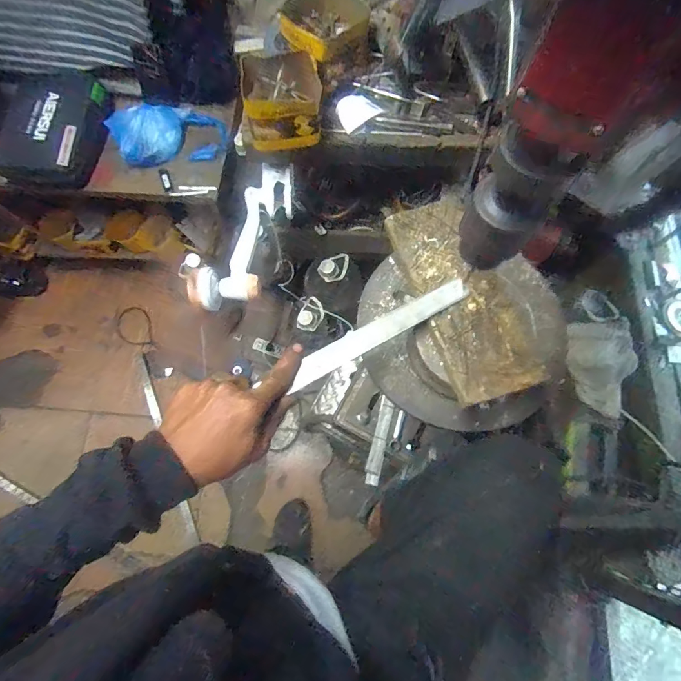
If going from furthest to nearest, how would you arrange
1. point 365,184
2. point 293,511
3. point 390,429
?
point 293,511, point 365,184, point 390,429

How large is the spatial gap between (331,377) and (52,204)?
0.969 metres

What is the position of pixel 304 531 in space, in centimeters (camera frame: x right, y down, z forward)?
(-10.7, 57.3, 120.8)

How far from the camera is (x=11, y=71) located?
1.118 metres

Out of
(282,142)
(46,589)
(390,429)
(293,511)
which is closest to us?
(46,589)

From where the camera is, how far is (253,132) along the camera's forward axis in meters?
0.661

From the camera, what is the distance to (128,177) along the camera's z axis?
1060 mm

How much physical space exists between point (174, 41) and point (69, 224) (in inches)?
24.06

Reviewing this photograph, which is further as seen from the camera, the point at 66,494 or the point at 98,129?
the point at 98,129

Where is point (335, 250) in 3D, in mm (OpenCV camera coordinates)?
(-13, -248, 1114)

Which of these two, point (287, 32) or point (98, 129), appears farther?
point (98, 129)

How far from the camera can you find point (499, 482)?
40.5 cm

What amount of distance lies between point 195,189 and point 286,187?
366 millimetres

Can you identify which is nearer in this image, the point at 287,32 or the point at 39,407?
the point at 287,32

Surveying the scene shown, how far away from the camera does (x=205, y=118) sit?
109.7cm

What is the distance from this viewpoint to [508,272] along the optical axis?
51.4 cm

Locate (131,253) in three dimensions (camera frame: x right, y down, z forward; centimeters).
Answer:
(-69.5, -28.9, 134.4)

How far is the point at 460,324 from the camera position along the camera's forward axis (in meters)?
0.416

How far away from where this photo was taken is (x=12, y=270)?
1.277 metres

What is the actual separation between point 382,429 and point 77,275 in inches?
47.40

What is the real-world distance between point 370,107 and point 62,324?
1.227m

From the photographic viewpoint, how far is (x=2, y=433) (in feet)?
4.239

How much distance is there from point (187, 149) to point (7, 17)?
0.597 meters
